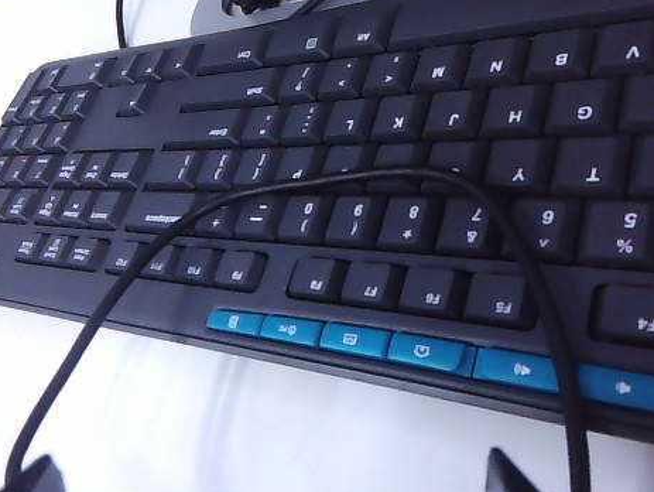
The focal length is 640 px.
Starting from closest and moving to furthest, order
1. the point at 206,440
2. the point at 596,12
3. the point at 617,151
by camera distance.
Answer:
the point at 617,151, the point at 596,12, the point at 206,440

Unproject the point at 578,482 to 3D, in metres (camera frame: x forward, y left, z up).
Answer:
(0.140, -0.054, -0.051)

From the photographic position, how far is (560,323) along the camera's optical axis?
0.151 m

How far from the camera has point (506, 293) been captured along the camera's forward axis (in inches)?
6.35

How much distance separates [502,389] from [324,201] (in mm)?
82

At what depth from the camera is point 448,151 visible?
0.621 ft

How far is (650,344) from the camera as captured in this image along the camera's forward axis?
14.1cm

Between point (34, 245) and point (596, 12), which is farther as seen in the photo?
point (34, 245)

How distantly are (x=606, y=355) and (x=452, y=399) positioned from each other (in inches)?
1.63

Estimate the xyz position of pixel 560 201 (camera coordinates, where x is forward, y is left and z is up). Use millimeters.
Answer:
(163, -60, 11)

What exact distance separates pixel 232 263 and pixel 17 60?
0.318 meters

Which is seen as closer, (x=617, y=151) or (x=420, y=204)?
(x=617, y=151)

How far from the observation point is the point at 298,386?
0.205 m

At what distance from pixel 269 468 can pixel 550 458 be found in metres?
0.083

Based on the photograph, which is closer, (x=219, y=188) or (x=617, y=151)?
(x=617, y=151)

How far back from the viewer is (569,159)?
0.551 feet

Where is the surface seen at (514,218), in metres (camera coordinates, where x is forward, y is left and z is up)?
(0.170, -0.050, 0.007)

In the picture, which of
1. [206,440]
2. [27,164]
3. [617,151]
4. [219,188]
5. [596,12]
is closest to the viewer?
[617,151]

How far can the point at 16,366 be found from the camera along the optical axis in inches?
11.06

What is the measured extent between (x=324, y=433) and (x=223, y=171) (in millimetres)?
101

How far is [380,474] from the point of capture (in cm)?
17.9

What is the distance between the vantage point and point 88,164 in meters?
0.289
